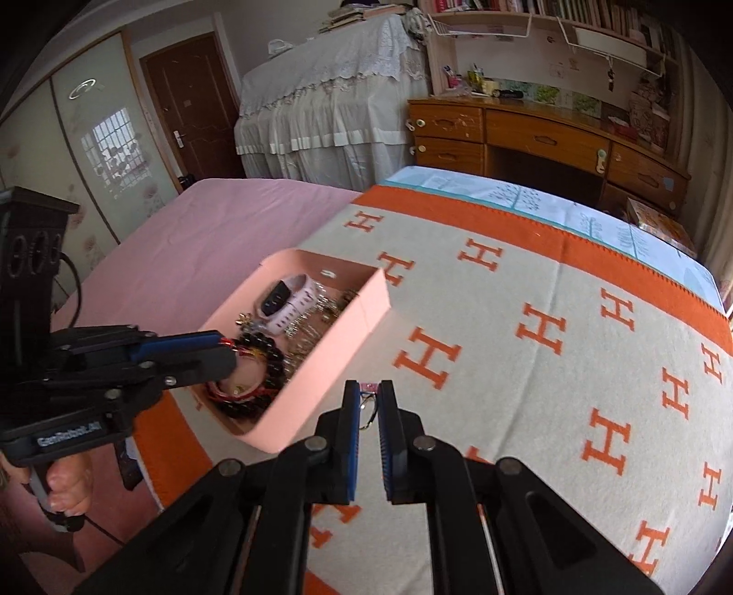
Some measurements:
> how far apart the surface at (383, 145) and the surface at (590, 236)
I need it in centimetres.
I get 108.9 cm.
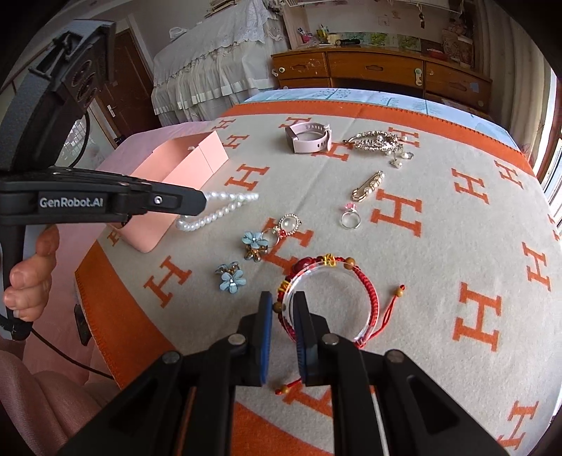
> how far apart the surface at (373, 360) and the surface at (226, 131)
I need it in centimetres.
I get 41.5 cm.
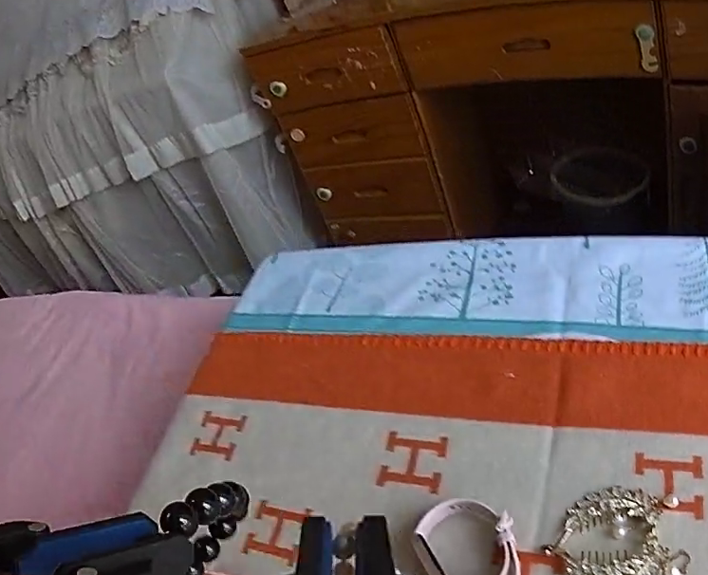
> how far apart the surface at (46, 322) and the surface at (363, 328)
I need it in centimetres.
I get 77.7 cm.
